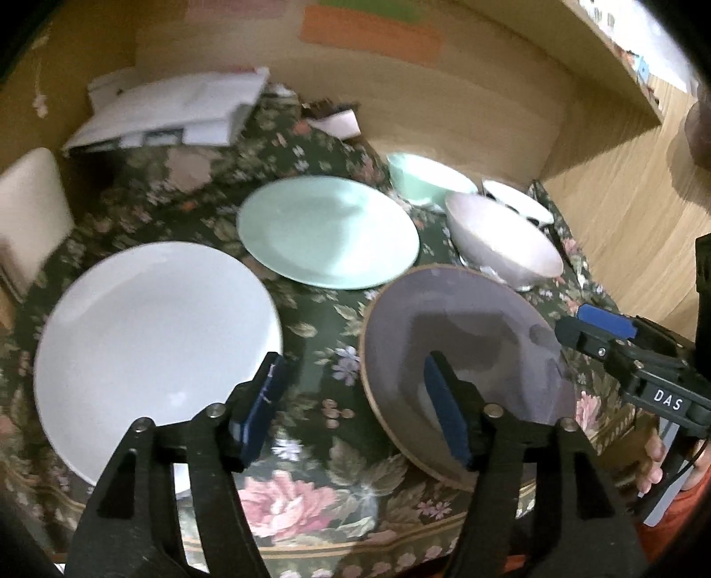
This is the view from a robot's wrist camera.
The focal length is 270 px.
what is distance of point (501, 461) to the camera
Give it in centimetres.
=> 5.0 cm
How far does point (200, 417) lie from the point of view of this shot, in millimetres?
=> 66 mm
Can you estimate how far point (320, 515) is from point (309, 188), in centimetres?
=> 32.2 cm
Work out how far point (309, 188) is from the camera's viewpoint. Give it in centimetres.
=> 31.4 cm
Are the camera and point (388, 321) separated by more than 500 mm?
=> no
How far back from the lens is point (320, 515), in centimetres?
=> 11.1 cm
